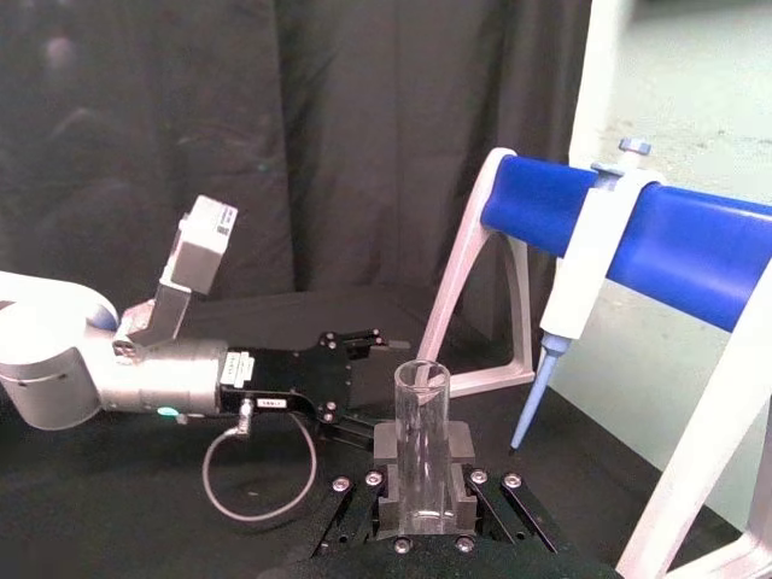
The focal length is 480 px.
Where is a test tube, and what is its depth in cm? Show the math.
Location: (422, 382)
Opposite edges: (397, 447), (448, 447)
Apparent size = 448 - 397 = 51 px
Real size: about 1.5 cm
Distance = focal length * real size / apparent size = 480 * 1.5 / 51 = 14.1 cm
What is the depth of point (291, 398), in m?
0.35
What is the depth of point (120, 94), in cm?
60.5
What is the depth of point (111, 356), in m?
0.32
